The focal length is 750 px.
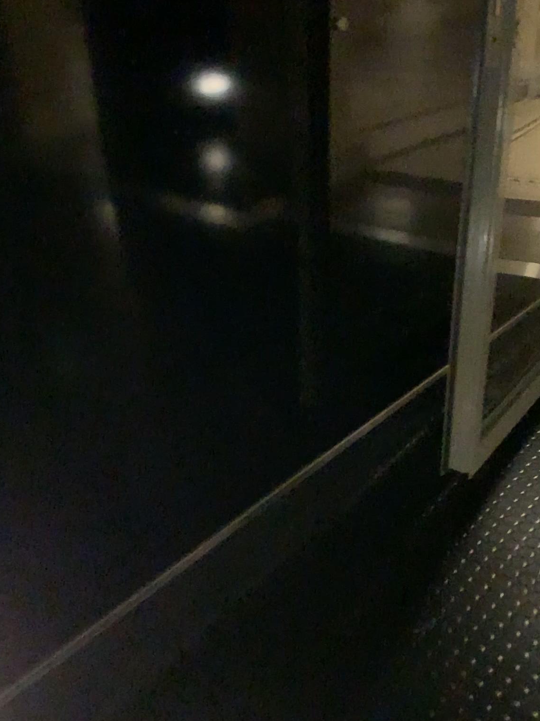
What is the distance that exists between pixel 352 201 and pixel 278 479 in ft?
1.95

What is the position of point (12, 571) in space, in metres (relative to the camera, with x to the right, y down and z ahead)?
(-0.38, 0.31, 1.11)

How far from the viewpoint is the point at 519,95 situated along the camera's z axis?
1502 millimetres

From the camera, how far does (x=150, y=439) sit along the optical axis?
1252mm

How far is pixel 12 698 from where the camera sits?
118 centimetres

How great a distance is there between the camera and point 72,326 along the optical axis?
1070mm

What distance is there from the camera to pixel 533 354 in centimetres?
208

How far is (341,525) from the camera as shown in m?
1.75

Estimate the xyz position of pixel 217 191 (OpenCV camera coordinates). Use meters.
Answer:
(-0.08, -0.27, 1.21)

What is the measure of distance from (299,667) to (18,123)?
1.06 meters

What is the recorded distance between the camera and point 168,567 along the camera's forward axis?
1.40 metres

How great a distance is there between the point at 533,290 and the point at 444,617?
104 centimetres

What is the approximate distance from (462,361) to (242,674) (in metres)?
0.77

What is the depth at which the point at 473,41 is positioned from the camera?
161cm

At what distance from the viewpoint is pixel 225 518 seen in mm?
1487

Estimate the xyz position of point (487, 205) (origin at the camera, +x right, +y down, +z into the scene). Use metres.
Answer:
(0.44, -0.31, 1.50)

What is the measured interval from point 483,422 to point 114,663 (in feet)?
3.31

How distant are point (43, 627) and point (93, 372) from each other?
42cm
